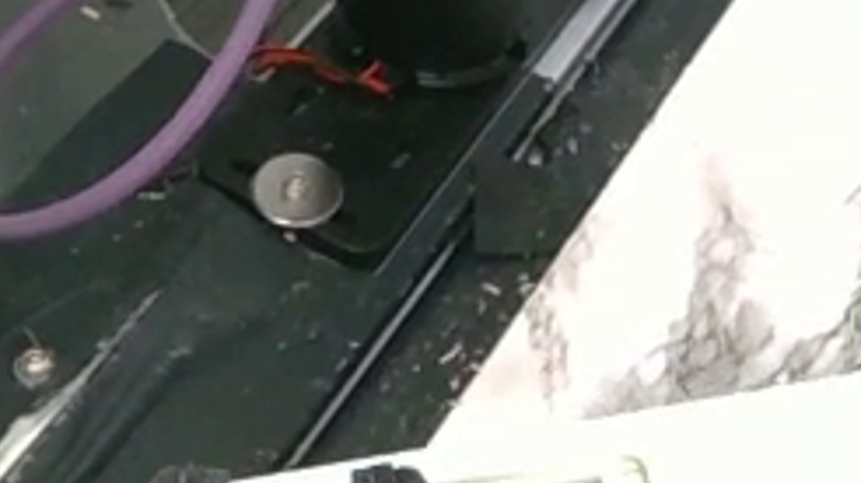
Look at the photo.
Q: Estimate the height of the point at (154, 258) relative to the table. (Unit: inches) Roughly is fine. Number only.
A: 0
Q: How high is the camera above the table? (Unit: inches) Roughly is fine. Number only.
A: 14
